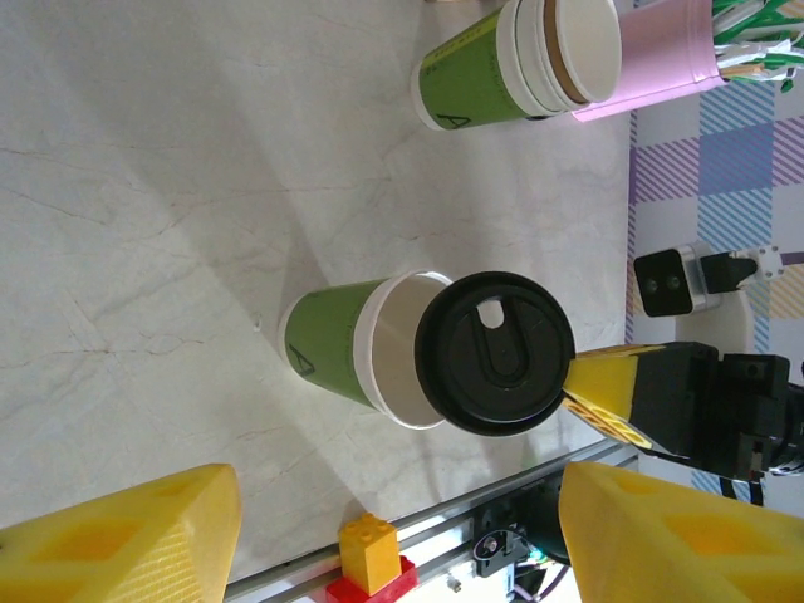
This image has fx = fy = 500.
Is it wrong to say that the cup sits left of the black lid from the camera's point of view?

no

If this photo were mirrored by mistake, on which side of the cup would the black lid appear, right or left?

left

